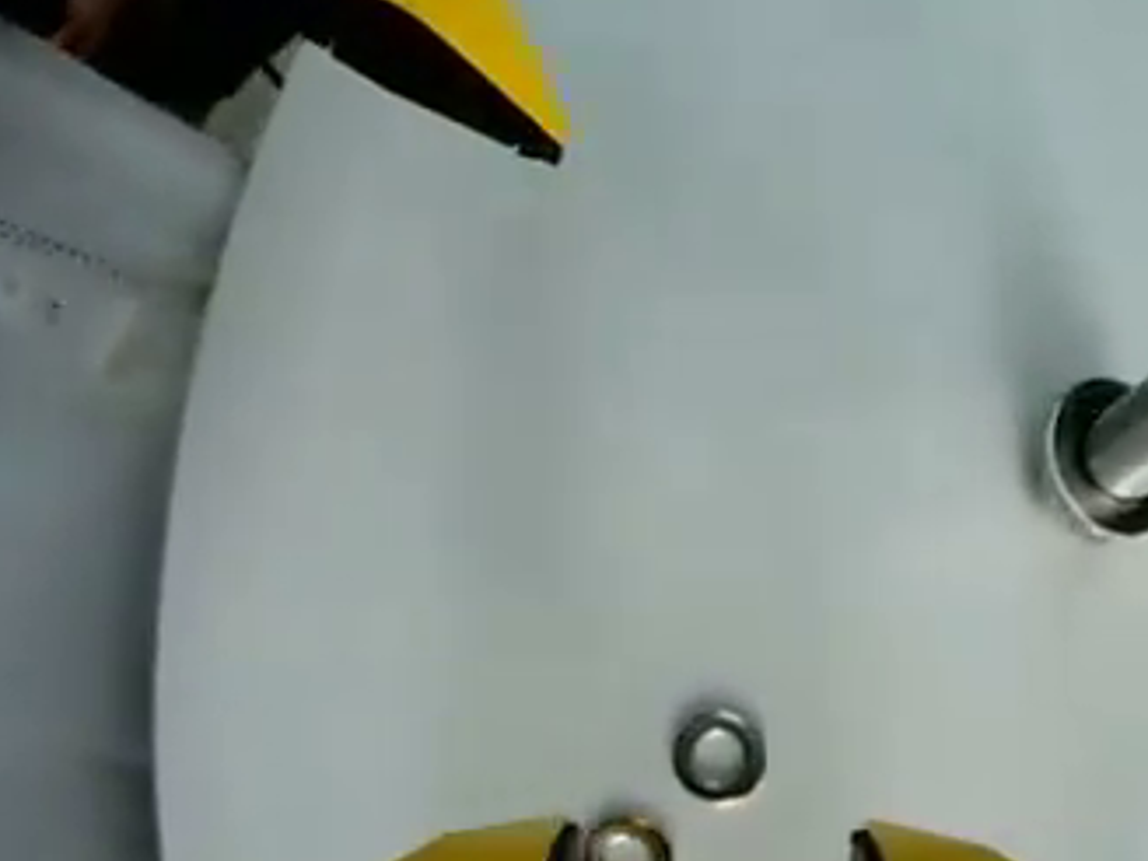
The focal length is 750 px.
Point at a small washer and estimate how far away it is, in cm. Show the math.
Location: (719, 740)
Endpoints: (673, 756), (764, 756)
Apparent span = 764 − 673 = 91 px
Real span ≈ 1.9 cm
Distance from the camera = focal length × real span / apparent span = 750 × 1.9 / 91 = 15.7 cm
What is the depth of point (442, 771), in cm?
14.8
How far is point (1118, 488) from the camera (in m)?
0.13
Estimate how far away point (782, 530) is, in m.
0.16
